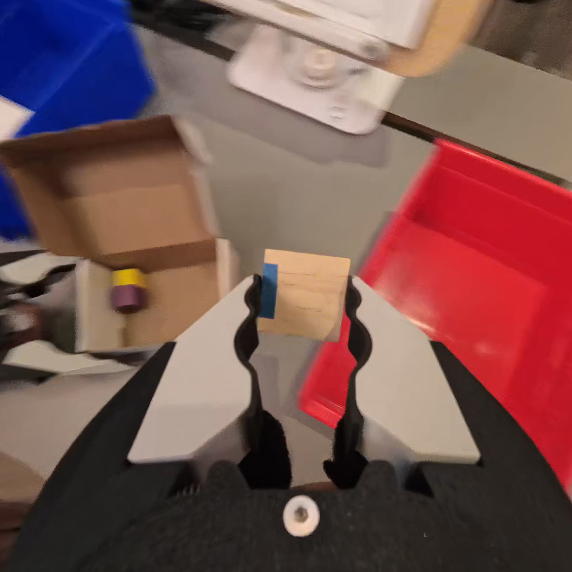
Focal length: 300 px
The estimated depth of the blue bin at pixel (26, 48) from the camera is 48.7 centimetres.
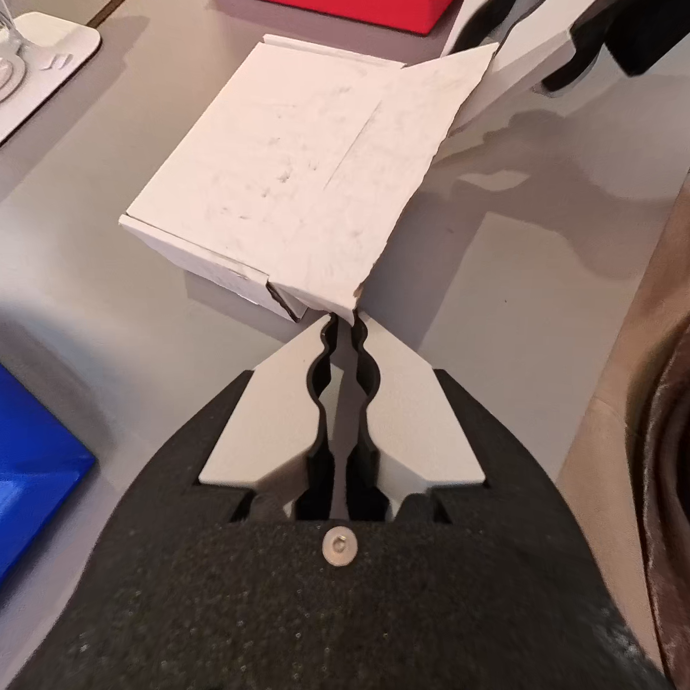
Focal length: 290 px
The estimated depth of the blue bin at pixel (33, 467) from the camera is 13.9 centimetres.
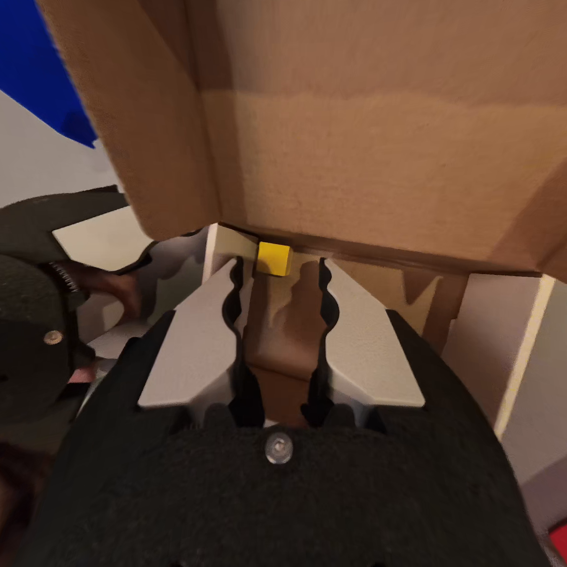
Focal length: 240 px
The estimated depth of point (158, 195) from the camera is 8.4 centimetres.
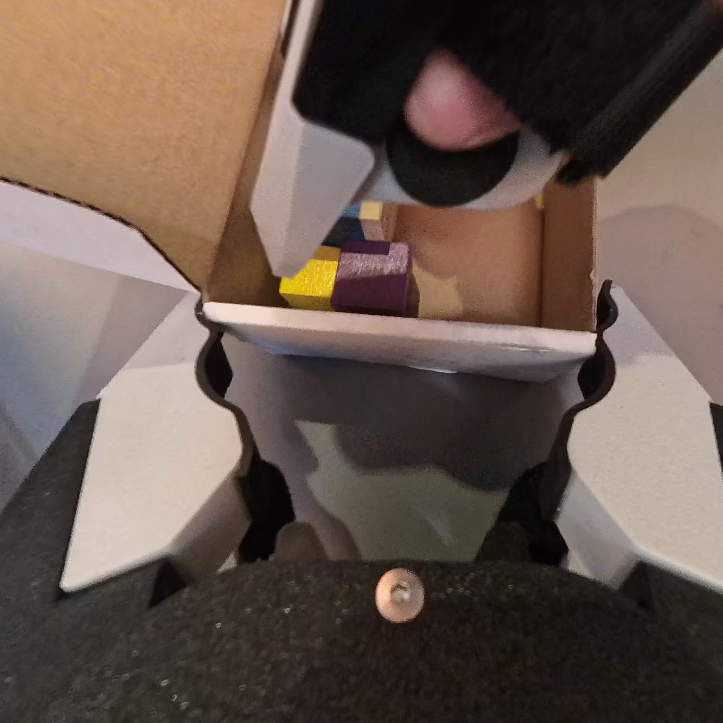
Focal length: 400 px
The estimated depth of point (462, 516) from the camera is 14.1 centimetres.
